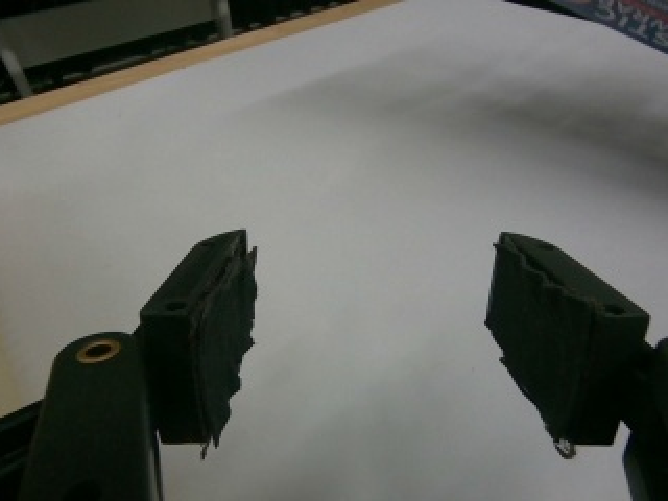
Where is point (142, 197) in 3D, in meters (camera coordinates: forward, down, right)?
(0.296, -0.035, -0.126)

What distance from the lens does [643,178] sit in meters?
0.300

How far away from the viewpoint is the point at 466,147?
1.091 feet

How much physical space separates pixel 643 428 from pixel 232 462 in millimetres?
145

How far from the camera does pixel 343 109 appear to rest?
14.98 inches

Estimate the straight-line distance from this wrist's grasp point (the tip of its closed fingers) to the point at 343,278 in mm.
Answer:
127

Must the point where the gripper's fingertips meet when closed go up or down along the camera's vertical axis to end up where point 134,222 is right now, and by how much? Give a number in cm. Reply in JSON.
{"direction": "up", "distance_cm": 2.5}

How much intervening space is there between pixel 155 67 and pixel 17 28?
1.154 m

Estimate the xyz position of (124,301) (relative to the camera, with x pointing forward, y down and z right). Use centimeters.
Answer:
(23.1, 2.6, -10.8)

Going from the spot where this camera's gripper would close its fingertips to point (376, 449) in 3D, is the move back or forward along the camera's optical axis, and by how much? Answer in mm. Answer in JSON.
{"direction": "forward", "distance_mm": 61}

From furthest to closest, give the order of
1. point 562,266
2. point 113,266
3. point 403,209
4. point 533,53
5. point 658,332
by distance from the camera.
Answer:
point 533,53 > point 403,209 > point 113,266 > point 658,332 > point 562,266

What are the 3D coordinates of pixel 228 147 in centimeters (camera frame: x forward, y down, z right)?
(34.0, -7.8, -7.9)

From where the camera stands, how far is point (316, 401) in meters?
0.189

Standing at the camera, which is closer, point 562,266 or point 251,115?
point 562,266

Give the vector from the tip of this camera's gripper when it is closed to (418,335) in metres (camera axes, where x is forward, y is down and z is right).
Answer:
(0.100, 0.032, 0.031)

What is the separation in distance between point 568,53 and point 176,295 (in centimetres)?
50.8

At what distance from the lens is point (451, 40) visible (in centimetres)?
49.2

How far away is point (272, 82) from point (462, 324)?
0.306 meters

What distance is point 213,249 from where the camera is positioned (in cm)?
9.6

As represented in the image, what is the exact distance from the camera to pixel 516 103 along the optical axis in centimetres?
38.1

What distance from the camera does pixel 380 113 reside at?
14.68 inches

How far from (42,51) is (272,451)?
155.7 cm

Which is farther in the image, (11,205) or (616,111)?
(616,111)

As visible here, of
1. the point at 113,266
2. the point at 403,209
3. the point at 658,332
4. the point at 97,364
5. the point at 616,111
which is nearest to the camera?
the point at 97,364

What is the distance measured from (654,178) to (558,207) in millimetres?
80

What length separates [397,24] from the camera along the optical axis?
0.534 metres

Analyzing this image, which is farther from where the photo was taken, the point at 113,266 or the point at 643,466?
the point at 113,266
